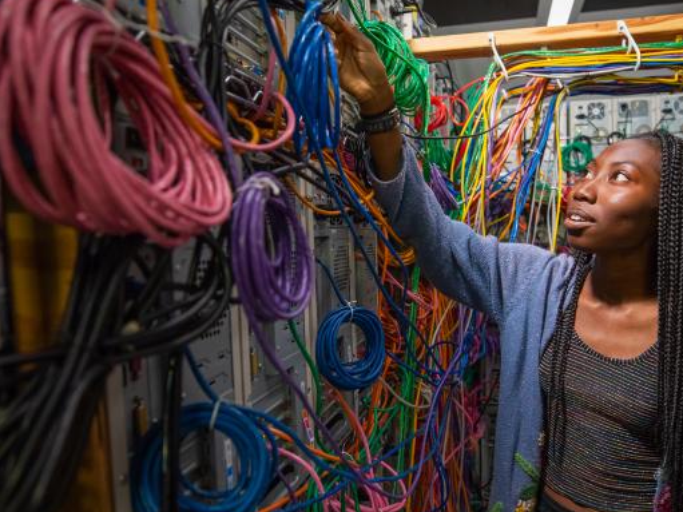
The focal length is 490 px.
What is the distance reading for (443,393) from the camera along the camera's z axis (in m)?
1.81

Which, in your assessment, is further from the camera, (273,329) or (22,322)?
(273,329)

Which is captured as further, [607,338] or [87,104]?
[607,338]

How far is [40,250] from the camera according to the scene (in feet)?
1.92

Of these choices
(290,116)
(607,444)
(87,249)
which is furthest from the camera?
(607,444)

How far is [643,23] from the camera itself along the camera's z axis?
1471 millimetres

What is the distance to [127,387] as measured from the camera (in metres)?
0.65

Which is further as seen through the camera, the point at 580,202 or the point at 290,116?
the point at 580,202

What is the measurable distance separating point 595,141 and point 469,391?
1587 millimetres

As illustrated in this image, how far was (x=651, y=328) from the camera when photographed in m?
1.10

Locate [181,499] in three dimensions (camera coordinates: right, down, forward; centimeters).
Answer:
(-20, 30, 64)

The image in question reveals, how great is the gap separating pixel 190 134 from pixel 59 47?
0.16 metres

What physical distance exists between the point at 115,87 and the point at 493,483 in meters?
1.17

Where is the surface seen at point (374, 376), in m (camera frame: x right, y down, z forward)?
(0.09, 0.29, 1.17)

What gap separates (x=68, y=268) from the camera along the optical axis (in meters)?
0.57

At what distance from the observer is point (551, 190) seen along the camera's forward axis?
5.84 feet

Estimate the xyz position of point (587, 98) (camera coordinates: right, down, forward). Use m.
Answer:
(1.42, -0.90, 2.71)

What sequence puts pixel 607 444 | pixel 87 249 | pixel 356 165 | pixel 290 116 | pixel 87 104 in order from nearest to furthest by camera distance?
pixel 87 104
pixel 87 249
pixel 290 116
pixel 607 444
pixel 356 165

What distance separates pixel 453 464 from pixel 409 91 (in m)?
1.49

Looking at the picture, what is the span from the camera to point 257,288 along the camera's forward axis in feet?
1.79

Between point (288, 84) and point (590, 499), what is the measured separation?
3.62 feet

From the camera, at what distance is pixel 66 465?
0.47 metres

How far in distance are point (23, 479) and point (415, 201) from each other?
2.69 feet
